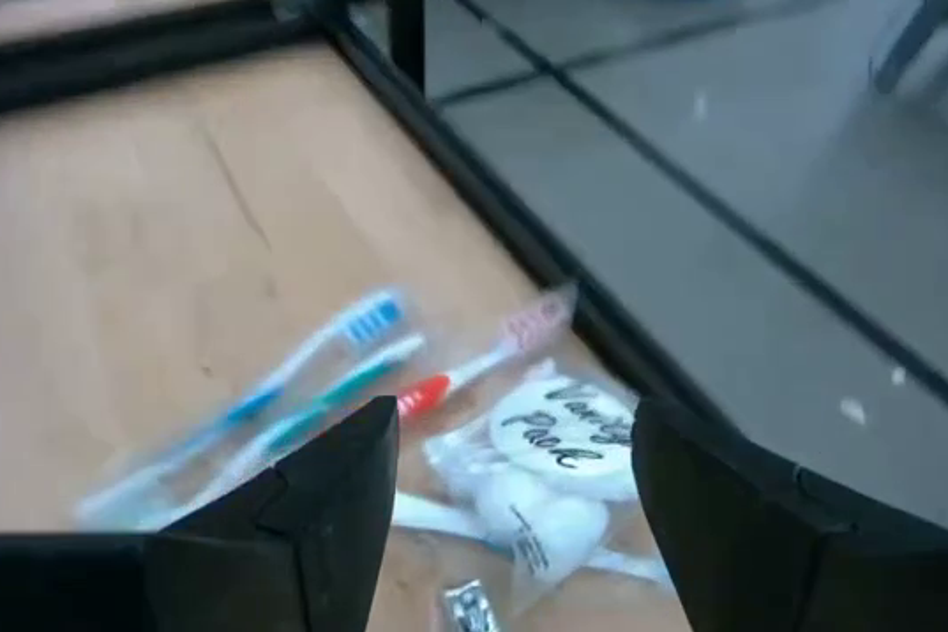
Along the approach axis, how far is the wrapped sticks seen at (270,398) ahead of the jaws? Estimated 12.1 cm.
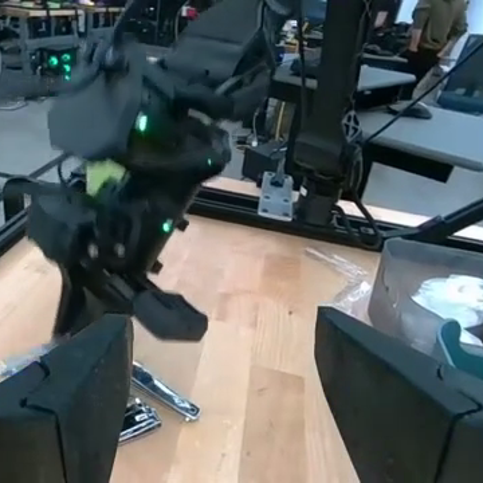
Along the approach axis, how far is the clippers seen at (163,392) ahead of the jaws? Estimated 19.4 cm.
